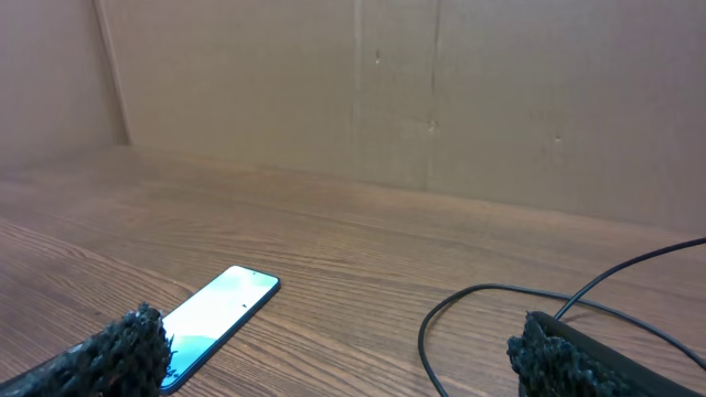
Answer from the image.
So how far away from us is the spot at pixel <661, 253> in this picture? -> I'd estimate 0.444 meters.
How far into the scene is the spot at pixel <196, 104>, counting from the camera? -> Estimated at 0.819 meters.
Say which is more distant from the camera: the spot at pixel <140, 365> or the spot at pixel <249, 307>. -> The spot at pixel <249, 307> is more distant.
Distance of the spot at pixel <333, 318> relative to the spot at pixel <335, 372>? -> Around 0.064 meters, point to point.
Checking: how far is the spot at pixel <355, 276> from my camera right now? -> 0.426 meters.
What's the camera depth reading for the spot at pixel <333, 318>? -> Roughly 0.363 meters.
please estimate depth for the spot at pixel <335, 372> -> Somewhere near 0.305 meters.
